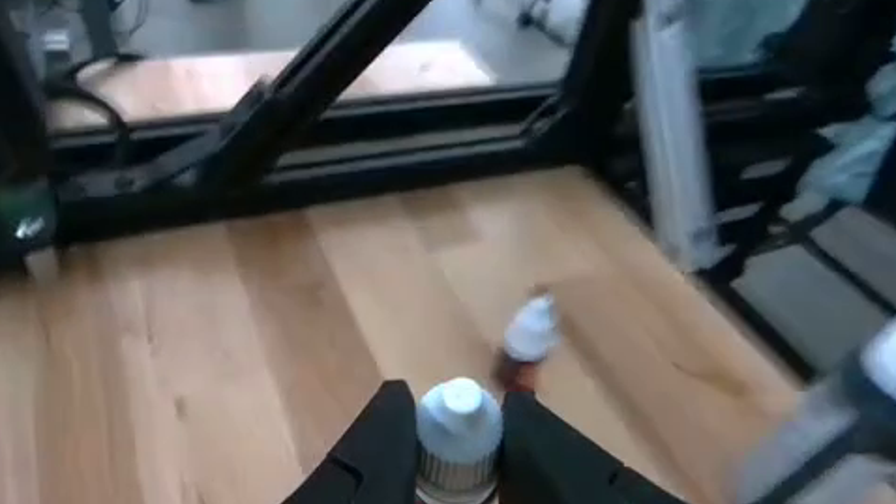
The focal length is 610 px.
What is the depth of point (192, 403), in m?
0.231
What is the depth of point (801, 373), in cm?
28.2
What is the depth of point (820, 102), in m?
0.457
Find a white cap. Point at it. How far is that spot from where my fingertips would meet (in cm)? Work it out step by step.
Where the fingertips would meet: at (475, 421), depth ≈ 11.0 cm
White cap: at (529, 345), depth ≈ 23.3 cm
Forward = object depth - fingertip depth = 23.3 - 11.0 = 12.3 cm
Right of the fingertips ≈ 3.2 cm
Down from the fingertips ≈ -0.7 cm
Straight-line distance = sqrt(forward^2 + right^2 + down^2) = sqrt(12.3^2 + 3.2^2 + (-0.7)^2) = 12.7 cm
